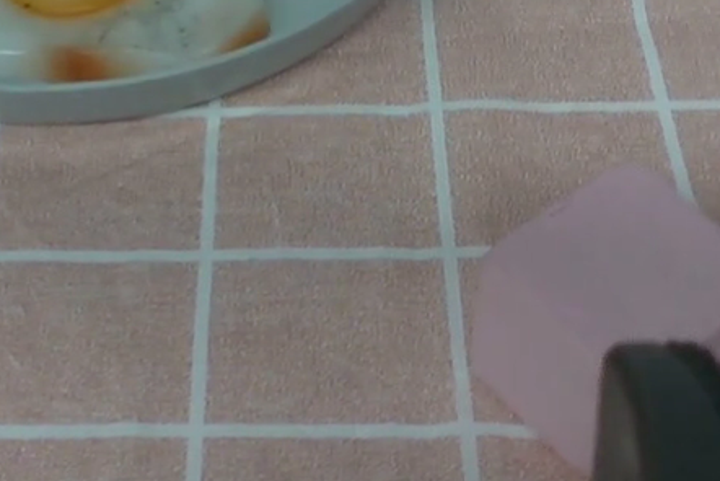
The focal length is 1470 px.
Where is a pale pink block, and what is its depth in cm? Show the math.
Position in the image: (623, 269)
Edge pixels: (521, 420), (712, 223)
Apparent size = √((712 - 521)² + (420 - 223)²) = 274 px
True size ≈ 4.6 cm
Depth = focal length × true size / apparent size = 1470 × 4.6 / 274 = 24.7 cm
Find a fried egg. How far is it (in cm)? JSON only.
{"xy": [131, 0], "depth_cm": 33.0}
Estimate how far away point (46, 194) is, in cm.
30.3
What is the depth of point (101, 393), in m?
0.268
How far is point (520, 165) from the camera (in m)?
0.301
